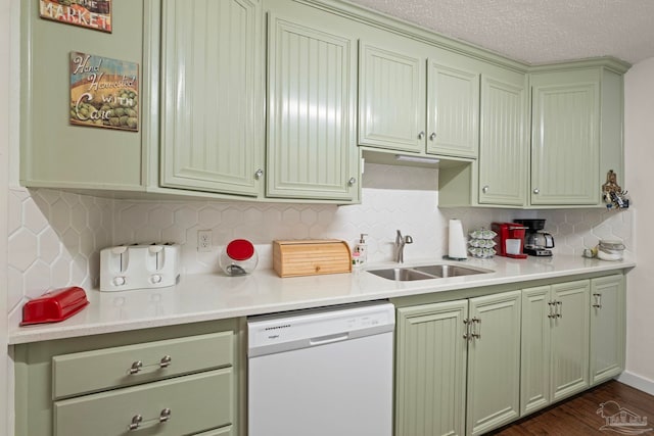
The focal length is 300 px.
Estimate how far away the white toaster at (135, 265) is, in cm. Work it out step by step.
Endpoints: (99, 269), (180, 265)
Actual size ~ 34.9 cm
Size in pixels = sqrt((180 - 99)**2 + (269 - 265)**2) = 81 px
Distance from the camera = focal length * actual size / size in pixels = 300 * 34.9 / 81 = 129.3 cm
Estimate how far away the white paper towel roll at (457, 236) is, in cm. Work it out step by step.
Endpoints: (457, 219), (457, 259)
Actual size ~ 30.2 cm
Size in pixels = 259 - 219 = 40 px
Distance from the camera = focal length * actual size / size in pixels = 300 * 30.2 / 40 = 226.5 cm
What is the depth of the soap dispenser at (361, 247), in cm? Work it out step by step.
Endpoints: (361, 233), (360, 265)
Actual size ~ 20.9 cm
Size in pixels = sqrt((361 - 360)**2 + (265 - 233)**2) = 32 px
Distance from the camera = focal length * actual size / size in pixels = 300 * 20.9 / 32 = 195.9 cm
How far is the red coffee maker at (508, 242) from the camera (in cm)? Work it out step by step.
Endpoints: (508, 222), (508, 257)
Actual size ~ 28.4 cm
Size in pixels = 257 - 222 = 35 px
Distance from the camera = focal length * actual size / size in pixels = 300 * 28.4 / 35 = 243.4 cm
